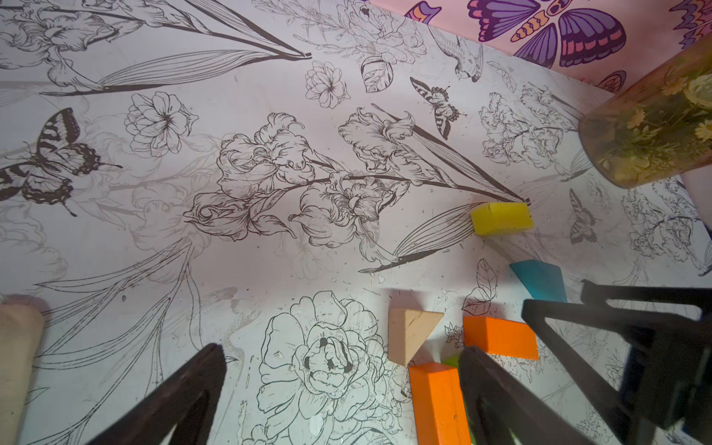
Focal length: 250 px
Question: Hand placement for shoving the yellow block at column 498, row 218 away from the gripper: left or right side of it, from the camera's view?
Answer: left

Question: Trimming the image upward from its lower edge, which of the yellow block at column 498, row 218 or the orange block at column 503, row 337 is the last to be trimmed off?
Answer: the yellow block

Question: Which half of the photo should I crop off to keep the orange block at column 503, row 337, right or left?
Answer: left

